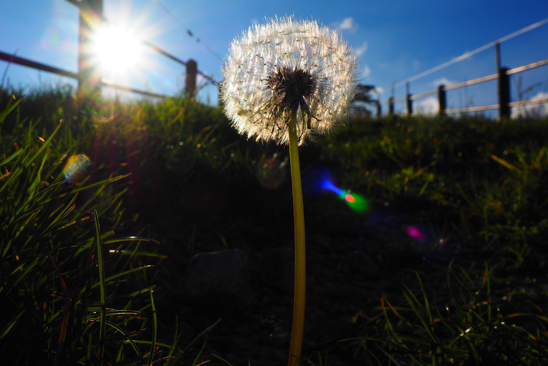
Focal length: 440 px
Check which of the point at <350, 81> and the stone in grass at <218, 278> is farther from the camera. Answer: The stone in grass at <218, 278>
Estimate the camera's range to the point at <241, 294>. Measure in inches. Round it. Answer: 25 inches
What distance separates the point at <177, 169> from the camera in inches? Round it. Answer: 36 inches
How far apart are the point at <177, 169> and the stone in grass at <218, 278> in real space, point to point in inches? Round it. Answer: 13 inches
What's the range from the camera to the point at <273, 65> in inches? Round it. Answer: 20 inches
